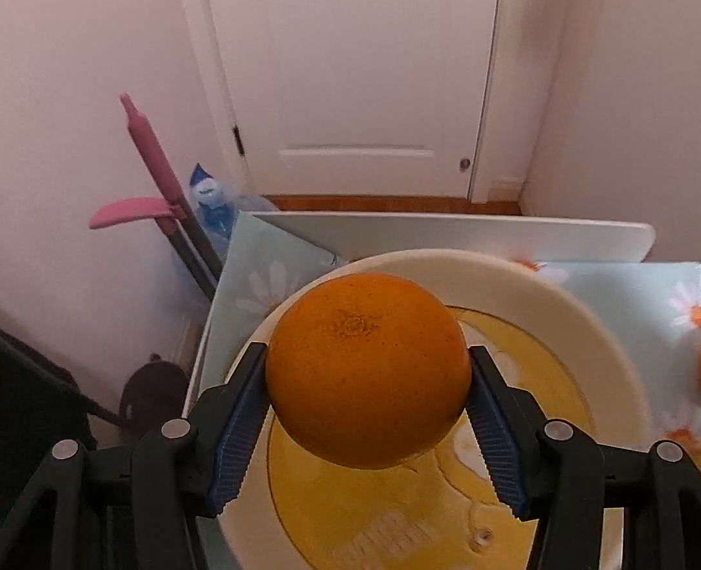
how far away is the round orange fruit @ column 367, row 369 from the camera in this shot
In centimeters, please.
~9.5 centimeters
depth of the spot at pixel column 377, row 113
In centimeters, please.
~107.7 centimeters
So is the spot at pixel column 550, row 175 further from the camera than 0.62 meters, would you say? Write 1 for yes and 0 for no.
1
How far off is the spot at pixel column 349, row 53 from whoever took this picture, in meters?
~0.923 meters
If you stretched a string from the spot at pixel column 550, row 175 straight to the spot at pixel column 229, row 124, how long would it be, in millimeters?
~973 millimeters
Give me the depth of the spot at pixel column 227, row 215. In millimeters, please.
~760 millimeters
